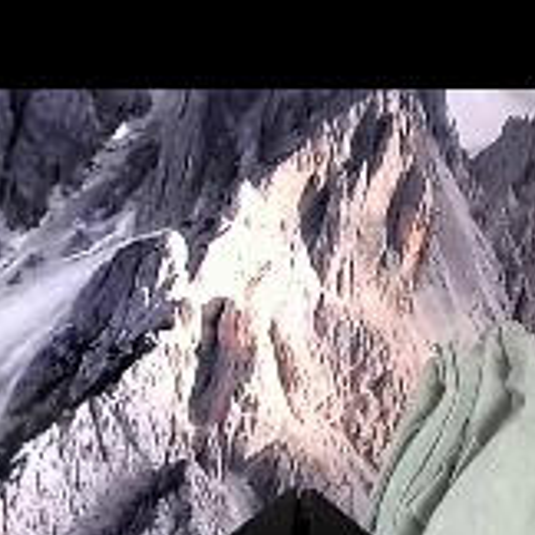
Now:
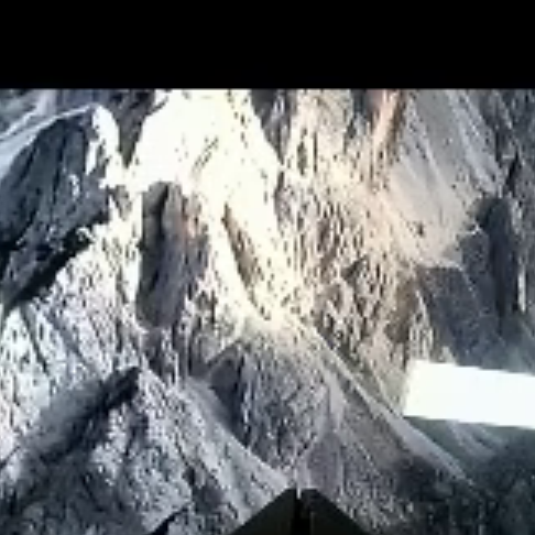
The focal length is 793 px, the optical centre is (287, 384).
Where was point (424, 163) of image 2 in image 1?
[444, 291]
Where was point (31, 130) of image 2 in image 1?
[111, 248]
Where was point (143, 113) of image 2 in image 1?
[209, 238]
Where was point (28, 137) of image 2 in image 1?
[107, 254]
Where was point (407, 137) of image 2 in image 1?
[431, 268]
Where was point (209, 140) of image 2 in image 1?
[263, 263]
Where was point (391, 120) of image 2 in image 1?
[417, 253]
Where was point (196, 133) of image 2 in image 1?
[252, 257]
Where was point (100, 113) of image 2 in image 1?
[173, 236]
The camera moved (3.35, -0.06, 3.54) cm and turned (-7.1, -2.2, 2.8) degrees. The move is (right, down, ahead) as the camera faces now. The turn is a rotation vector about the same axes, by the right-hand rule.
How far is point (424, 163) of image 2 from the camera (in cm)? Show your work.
In image 1: (444, 291)
Lens distortion: small
Corrected for the turn = (444, 291) rotated by (7.1, 2.2, -2.8) degrees = (473, 180)
Disparity in x = 473 − 424 = 49 px
Pixels from centre = 473 − 287 = 186 px
Depth = (focal length × move right − pixels from centre × move ahead) / disparity = (793 × 3.35 − 186 × 3.54) / 49 = (2656.55 − 658.44) / 49 = 1998.11 / 49 = 40.8 cm
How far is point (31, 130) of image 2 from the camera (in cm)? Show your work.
In image 1: (111, 248)
Lens distortion: small
Corrected for the turn = (111, 248) rotated by (7.1, 2.2, -2.8) degrees = (129, 154)
Disparity in x = 129 − 31 = 98 px
Pixels from centre = 129 − 287 = -158 px
Depth = (focal length × move right − pixels from centre × move ahead) / disparity = (793 × 3.35 − (-158) × 3.54) / 98 = (2656.55 − (-559.32)) / 98 = 3215.87 / 98 = 32.8 cm
